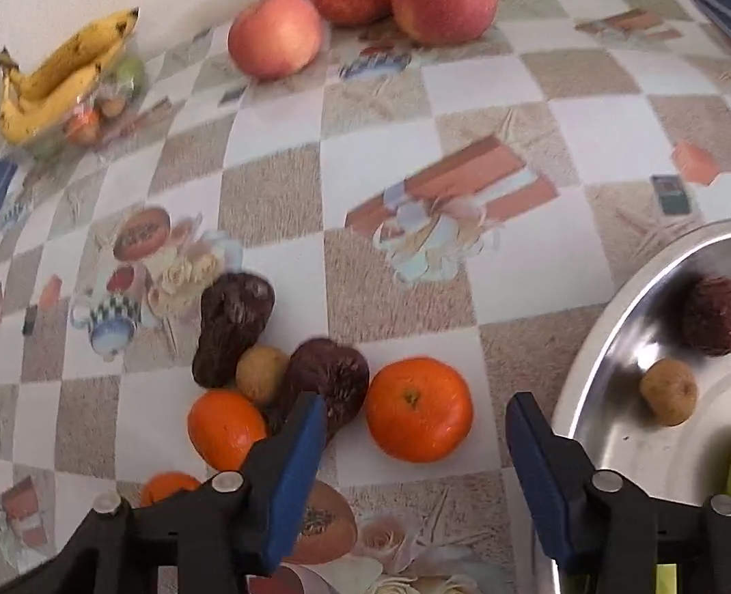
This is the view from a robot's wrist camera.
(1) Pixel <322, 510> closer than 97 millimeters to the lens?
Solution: no
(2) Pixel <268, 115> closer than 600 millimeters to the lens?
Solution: yes
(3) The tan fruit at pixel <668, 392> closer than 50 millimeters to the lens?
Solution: no
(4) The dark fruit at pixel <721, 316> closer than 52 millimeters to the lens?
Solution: no
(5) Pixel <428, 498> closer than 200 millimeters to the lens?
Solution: yes
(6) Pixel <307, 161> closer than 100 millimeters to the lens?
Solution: no
